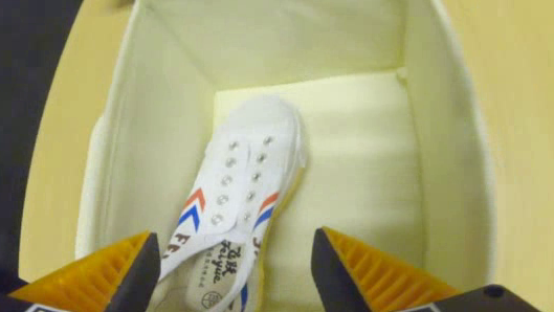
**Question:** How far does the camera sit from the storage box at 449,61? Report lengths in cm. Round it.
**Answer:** Roughly 15 cm.

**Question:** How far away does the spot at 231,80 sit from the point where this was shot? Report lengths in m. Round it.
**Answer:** About 0.31 m from the camera.

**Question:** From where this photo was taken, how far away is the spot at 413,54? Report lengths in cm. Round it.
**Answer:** About 24 cm.

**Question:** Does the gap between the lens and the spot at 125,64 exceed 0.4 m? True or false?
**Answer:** false

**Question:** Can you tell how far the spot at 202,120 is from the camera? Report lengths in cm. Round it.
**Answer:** Roughly 29 cm.

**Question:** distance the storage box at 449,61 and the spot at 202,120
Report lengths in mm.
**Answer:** I get 213 mm.

